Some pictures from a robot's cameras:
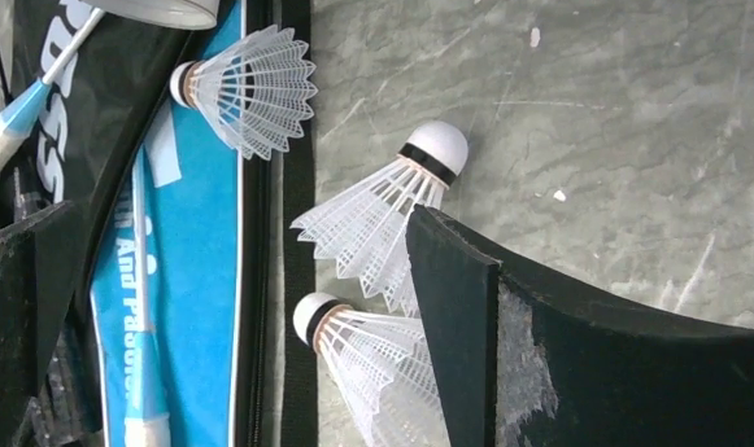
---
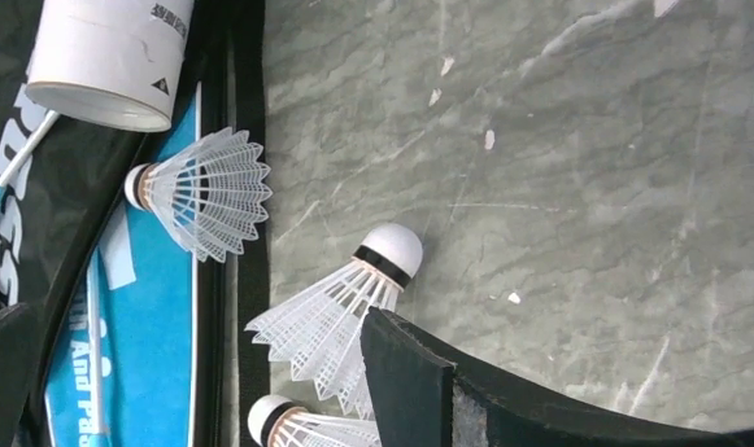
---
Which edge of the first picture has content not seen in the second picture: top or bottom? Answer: bottom
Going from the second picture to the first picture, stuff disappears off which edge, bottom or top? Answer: top
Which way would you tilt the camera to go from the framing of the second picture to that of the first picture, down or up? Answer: down
